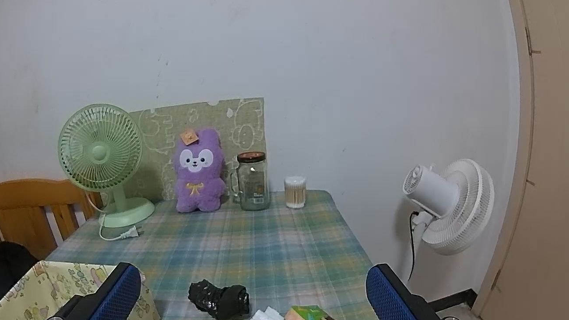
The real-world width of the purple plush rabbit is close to 0.123m.
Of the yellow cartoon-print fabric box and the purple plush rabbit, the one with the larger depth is the purple plush rabbit.
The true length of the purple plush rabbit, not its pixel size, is 0.218m.
